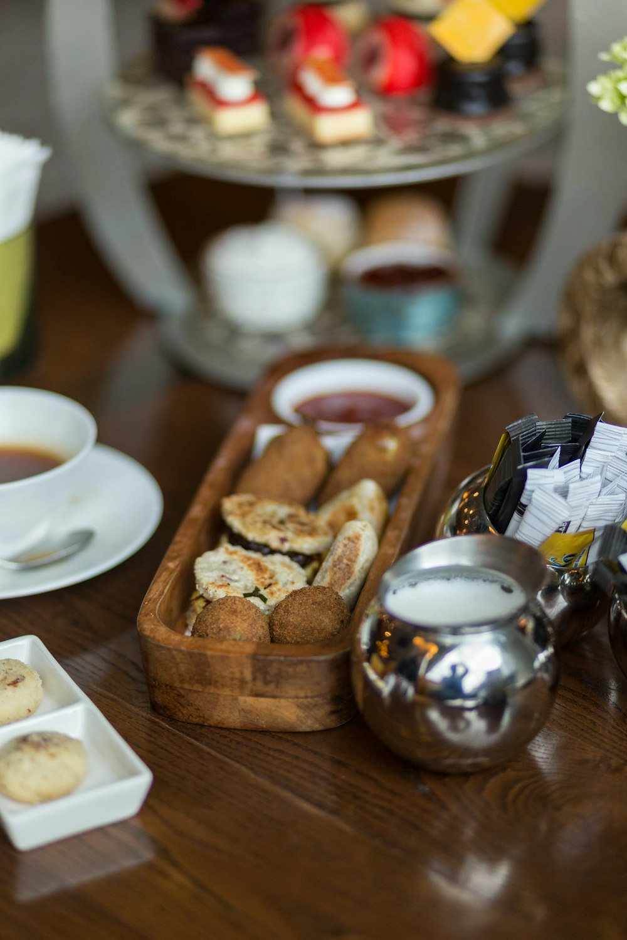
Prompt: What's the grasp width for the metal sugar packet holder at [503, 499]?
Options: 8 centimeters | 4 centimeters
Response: 8 centimeters

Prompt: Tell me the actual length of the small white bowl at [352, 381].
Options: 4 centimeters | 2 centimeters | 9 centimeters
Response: 9 centimeters

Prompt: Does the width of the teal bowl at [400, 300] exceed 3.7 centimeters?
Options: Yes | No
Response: Yes

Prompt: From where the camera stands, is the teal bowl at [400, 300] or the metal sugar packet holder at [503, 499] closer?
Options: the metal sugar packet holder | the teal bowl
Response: the metal sugar packet holder

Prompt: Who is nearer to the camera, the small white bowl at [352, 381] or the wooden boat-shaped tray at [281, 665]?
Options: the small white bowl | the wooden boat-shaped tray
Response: the wooden boat-shaped tray

